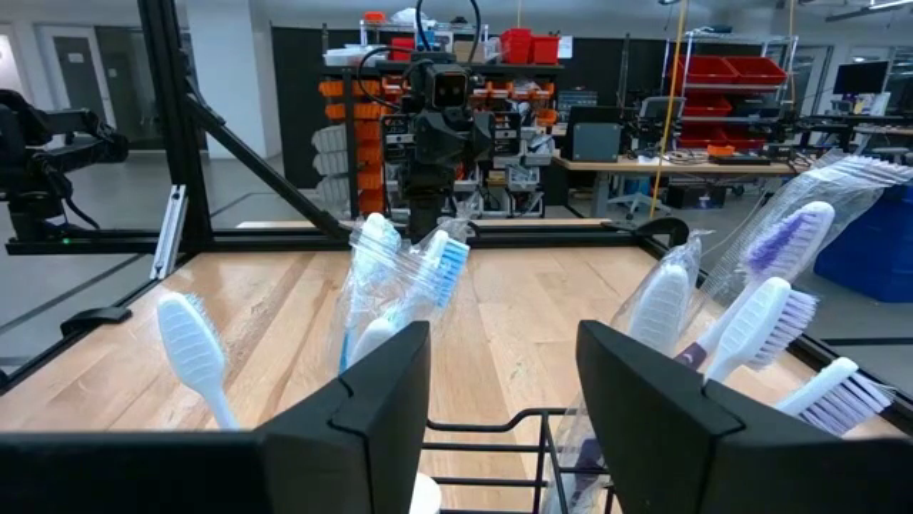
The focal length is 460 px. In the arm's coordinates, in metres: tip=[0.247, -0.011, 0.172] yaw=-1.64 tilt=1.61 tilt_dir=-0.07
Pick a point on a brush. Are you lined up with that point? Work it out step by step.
Brush: pixel (775, 314)
Where the gripper would land if lowered straight down: below the image
Gap right in the image ≈ 0.089 m
Gap up in the image ≈ 0.032 m
Image right, in the arm's axes = (cos(yaw), sin(yaw)) = (cos(-1.64), sin(-1.64)) = (-0.069, -0.998)
Image up, in the arm's axes = (-sin(yaw), cos(yaw)) = (0.998, -0.069)
Move = gap right × image right + gap up × image up = 0.089 × (-0.069, -0.998) + 0.032 × (0.998, -0.069) = (0.026, -0.091) m
Goal = tip + move = (0.247, -0.011) + (0.026, -0.091) = (0.273, -0.102) m
Distance to move = √(0.026² + (-0.091)²) = 0.095 m
Lined up (within 0.02 m)? 0.095 ≥ 0.02, so no
